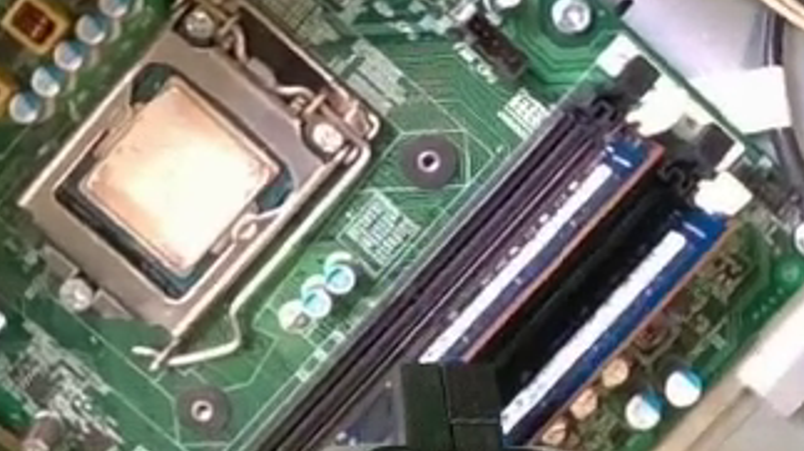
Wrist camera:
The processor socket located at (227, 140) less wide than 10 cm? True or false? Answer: True.
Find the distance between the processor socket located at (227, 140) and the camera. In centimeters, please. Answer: 20.8 cm.
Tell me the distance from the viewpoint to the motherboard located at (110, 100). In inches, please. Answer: 8.2 in.
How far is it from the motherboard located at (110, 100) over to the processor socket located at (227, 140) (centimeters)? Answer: 2.6 cm.
